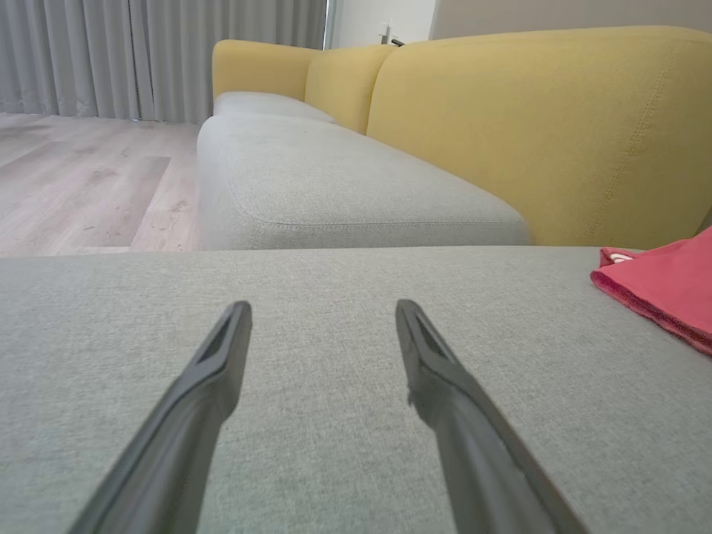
Operator: From the camera's point of view, which is nearer: the yellow backrest at column 558, row 133 or the wooden floor at column 18, row 186? Answer in a sentence.
Robot: The yellow backrest is closest.
Operator: Are the camera and point column 465, row 85 separated by more than 60 cm? (yes/no)
Robot: yes
Operator: Of point column 497, row 233 and point column 516, row 61, which is a longer way from the camera? Answer in a sentence.
Robot: Point column 516, row 61, it's more distant.
Operator: Quick one: point column 350, row 485 or point column 42, row 225, which is farther out from the camera? Answer in a sentence.
Robot: It would be point column 42, row 225.
Operator: From where this photo was taken, how far away is point column 62, row 375 in cm? Tell me briefly.
Robot: Around 15.1 cm.
